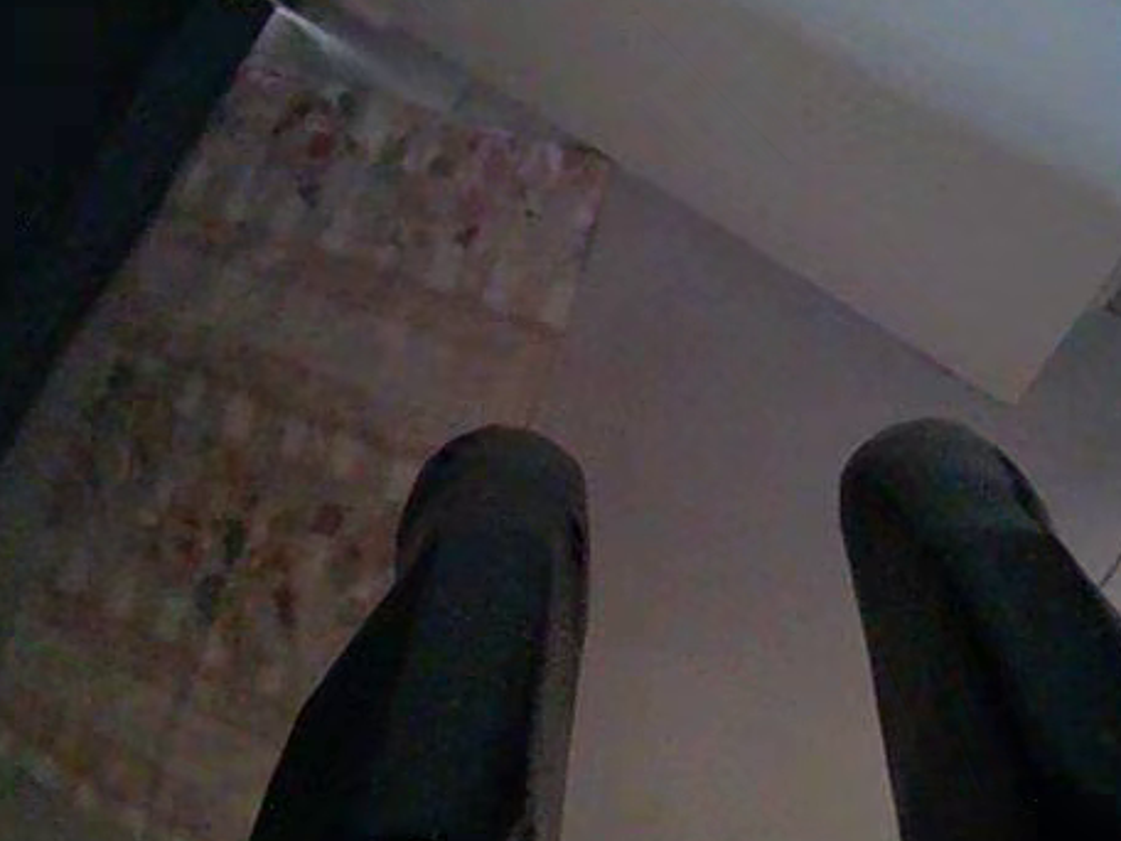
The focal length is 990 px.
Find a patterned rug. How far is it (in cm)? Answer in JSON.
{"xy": [352, 279], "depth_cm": 76.4}
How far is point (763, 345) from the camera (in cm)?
66.6
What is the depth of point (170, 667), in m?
0.765
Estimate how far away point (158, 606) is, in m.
0.776
